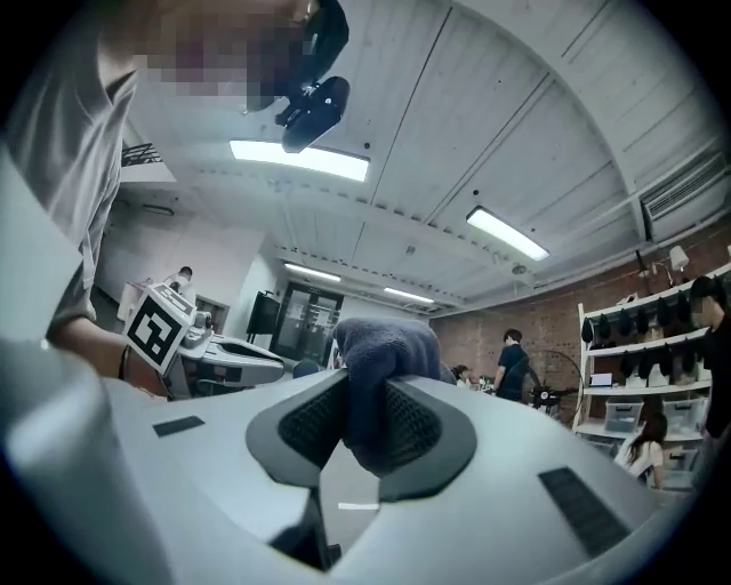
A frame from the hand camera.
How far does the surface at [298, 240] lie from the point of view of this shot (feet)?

10.6 ft

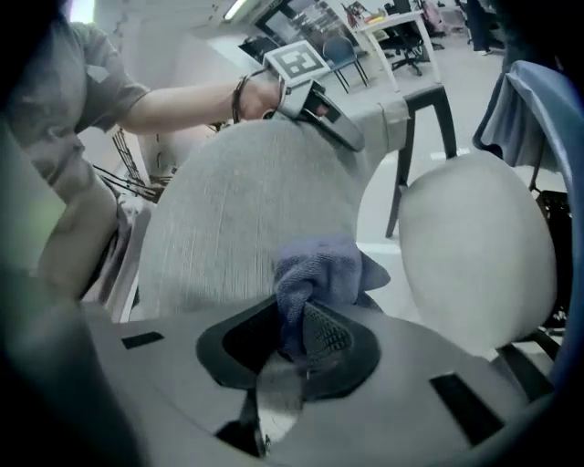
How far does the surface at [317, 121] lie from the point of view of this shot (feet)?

0.6 ft

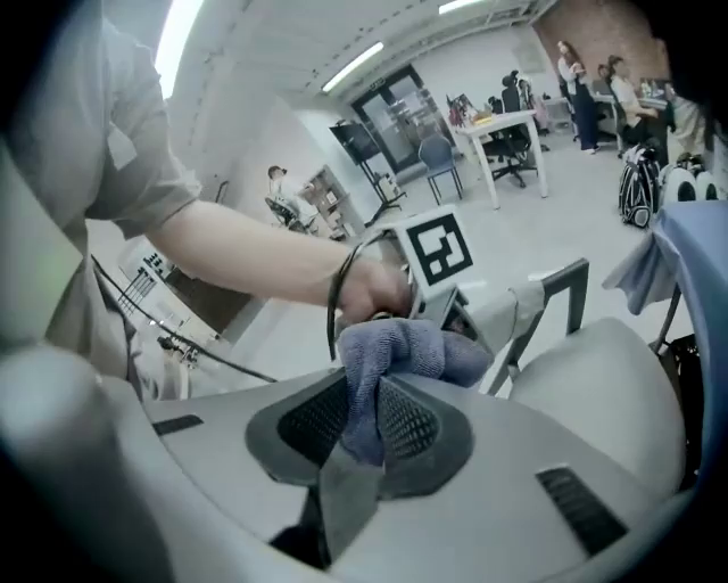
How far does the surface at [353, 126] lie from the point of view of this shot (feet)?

7.8 ft

